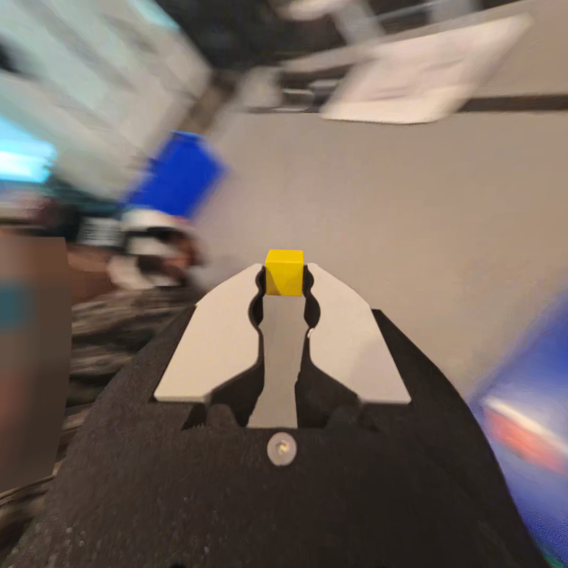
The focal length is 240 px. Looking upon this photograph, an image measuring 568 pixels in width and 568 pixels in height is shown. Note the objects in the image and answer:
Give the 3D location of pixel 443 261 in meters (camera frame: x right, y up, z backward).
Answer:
(0.177, 0.025, -0.264)

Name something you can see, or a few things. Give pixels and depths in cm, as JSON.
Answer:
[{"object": "blue box", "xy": [181, 178], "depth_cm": 60.8}, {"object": "yellow cube", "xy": [284, 273], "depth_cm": 12.4}]

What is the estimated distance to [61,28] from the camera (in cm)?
328.6

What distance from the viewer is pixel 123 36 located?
3.632 m

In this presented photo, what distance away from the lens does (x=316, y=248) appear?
37.3 centimetres

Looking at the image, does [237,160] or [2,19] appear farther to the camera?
[2,19]

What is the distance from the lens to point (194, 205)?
26.48 inches

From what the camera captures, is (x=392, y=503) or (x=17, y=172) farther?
(x=17, y=172)

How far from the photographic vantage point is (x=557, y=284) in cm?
20.7

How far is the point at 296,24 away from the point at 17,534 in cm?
371.3

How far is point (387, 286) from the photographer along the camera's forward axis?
0.948 feet

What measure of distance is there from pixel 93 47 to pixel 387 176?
5.482 meters

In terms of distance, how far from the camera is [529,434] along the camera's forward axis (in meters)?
0.176

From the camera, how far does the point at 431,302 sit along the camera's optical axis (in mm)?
257

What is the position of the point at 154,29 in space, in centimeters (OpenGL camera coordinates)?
(-204.0, 402.7, -376.5)

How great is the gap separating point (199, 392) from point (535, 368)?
10.21 inches

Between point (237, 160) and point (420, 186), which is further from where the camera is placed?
point (237, 160)

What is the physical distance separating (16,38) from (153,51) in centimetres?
167.5
